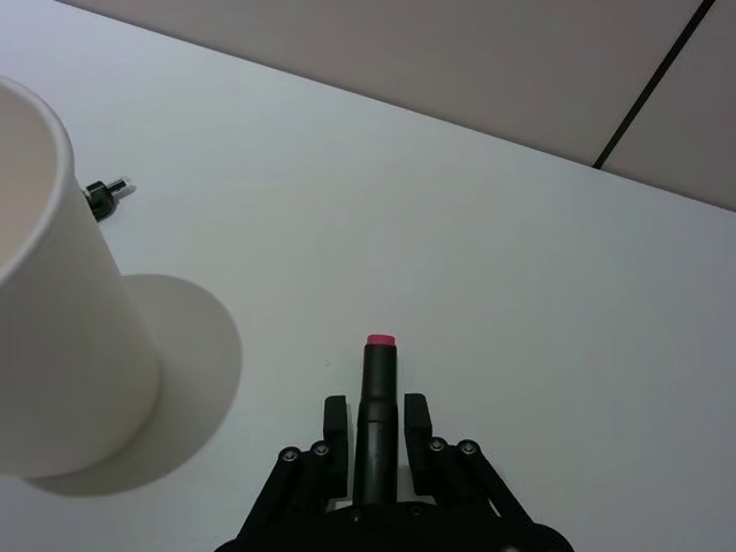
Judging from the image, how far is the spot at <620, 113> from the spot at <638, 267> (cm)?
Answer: 8.6
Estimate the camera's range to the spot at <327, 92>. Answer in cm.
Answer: 29.5
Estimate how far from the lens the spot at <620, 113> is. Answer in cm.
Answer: 24.9
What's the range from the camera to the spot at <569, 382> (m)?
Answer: 0.210
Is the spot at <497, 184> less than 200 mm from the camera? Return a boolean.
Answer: false
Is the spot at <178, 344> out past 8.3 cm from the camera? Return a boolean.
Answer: true
